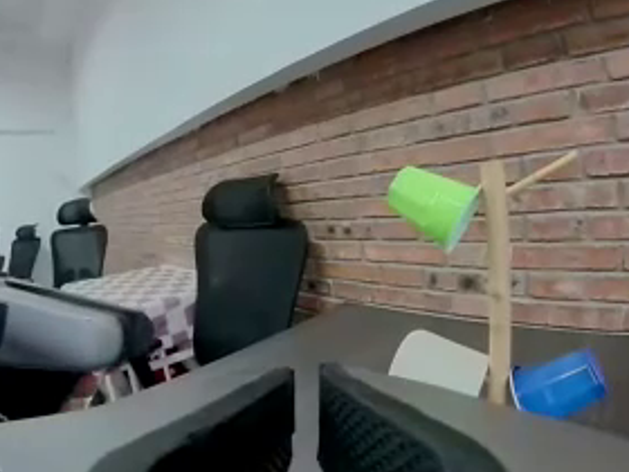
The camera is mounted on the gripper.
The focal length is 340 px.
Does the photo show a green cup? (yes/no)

Yes.

